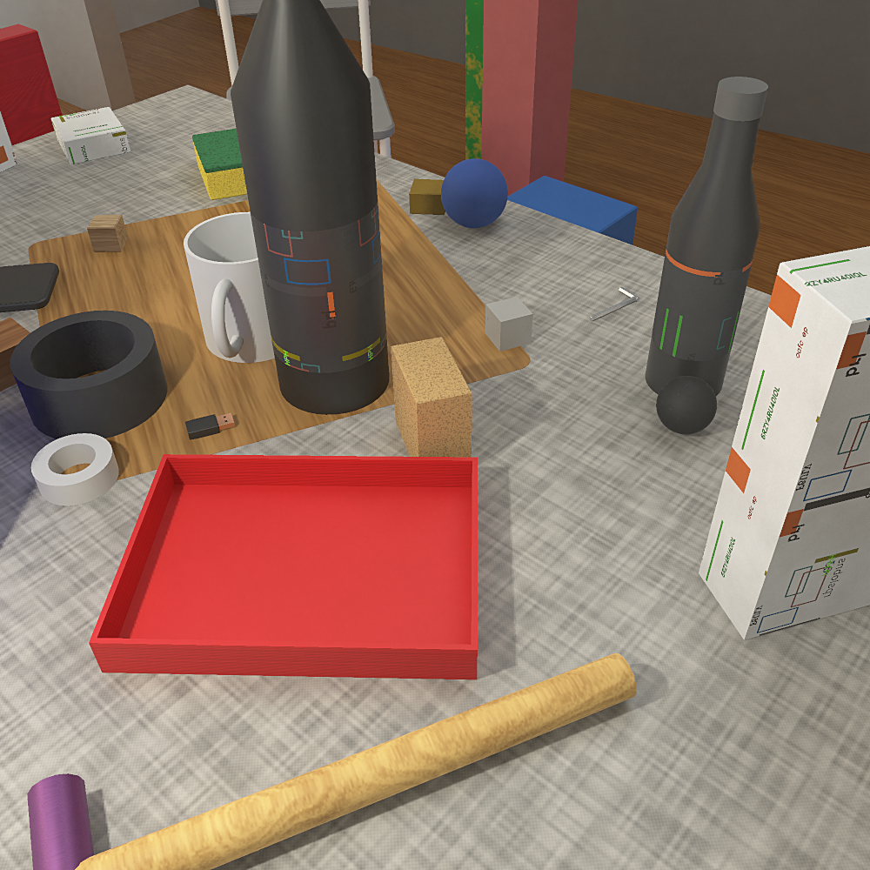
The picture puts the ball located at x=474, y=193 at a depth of 86 cm.
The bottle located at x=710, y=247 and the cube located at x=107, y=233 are 57 cm apart.
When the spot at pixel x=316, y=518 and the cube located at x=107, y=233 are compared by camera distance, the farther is the cube located at x=107, y=233.
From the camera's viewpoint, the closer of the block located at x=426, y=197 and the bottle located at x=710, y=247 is the bottle.
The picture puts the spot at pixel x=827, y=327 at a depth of 39 cm.
